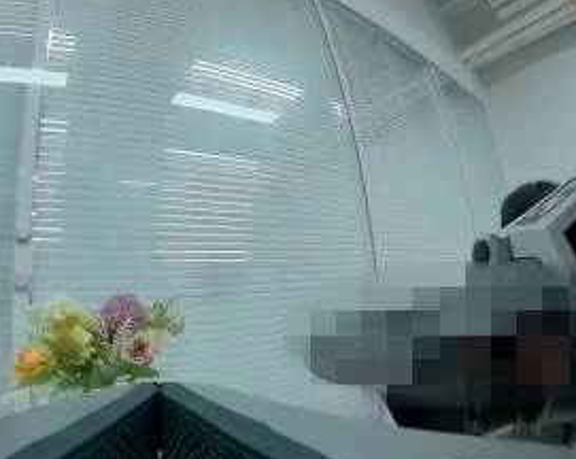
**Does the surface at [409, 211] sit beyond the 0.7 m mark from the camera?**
yep

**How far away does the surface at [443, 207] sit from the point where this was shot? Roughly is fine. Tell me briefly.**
Maybe 1.6 m.

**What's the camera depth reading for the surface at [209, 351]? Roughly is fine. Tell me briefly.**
0.7 m or so.

